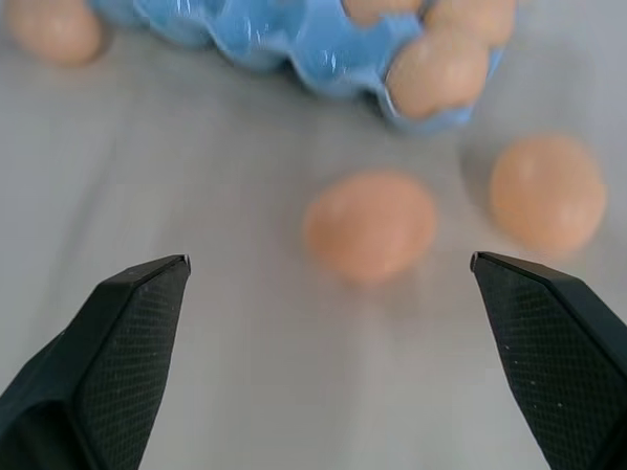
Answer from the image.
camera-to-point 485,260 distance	9.8 cm
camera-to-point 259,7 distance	23.0 cm
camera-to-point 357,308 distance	15.9 cm
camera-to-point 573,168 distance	16.9 cm
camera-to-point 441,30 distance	18.9 cm
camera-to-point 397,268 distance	16.4 cm
